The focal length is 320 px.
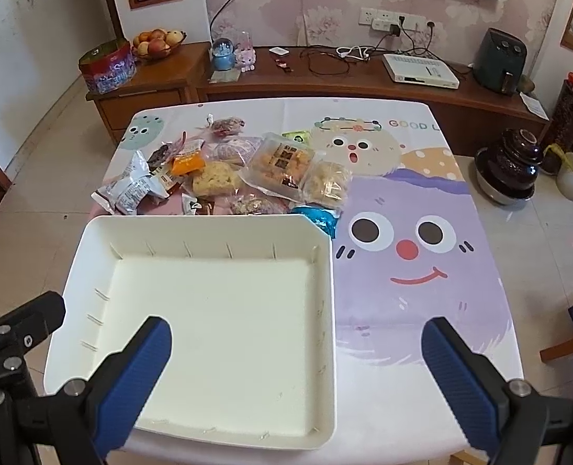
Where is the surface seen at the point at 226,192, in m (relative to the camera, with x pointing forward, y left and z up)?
(0.483, 0.092, 0.061)

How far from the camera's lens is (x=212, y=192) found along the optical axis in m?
0.484

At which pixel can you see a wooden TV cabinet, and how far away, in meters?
(348, 78), 1.243 meters

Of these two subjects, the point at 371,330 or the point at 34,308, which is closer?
the point at 34,308

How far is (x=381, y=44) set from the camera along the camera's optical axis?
1.381 metres

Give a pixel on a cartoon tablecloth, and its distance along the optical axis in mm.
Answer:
(405,245), 431 mm

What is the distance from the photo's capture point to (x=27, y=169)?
1.599 metres

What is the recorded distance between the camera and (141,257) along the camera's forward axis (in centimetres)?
43.0

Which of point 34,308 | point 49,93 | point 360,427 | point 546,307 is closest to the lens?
point 34,308

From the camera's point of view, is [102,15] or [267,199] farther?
[102,15]

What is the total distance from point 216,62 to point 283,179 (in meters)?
1.136

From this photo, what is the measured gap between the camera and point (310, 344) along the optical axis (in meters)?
0.360

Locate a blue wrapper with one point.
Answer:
[318,216]

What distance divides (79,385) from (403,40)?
1751 millimetres

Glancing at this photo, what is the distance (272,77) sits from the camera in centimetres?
125.7

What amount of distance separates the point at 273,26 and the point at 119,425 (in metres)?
1.677

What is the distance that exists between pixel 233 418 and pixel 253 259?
0.673ft

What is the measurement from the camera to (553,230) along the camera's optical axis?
1202 millimetres

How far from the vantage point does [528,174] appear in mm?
1137

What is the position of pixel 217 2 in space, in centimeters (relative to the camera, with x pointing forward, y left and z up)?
(123.8, 34.4, 111.7)

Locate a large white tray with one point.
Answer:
[325,288]
